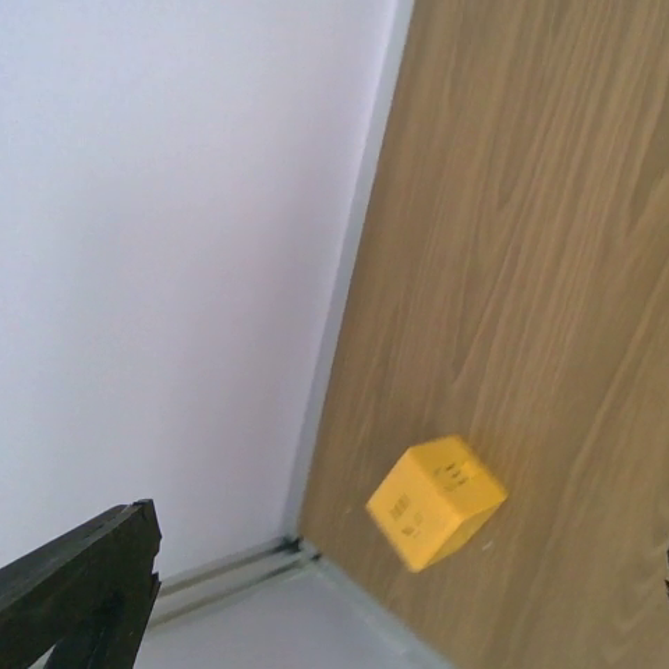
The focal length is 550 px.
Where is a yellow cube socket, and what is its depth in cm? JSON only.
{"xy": [439, 494], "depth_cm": 34.6}
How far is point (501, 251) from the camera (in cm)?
38.2
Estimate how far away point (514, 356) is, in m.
0.376
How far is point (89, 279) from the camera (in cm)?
33.3
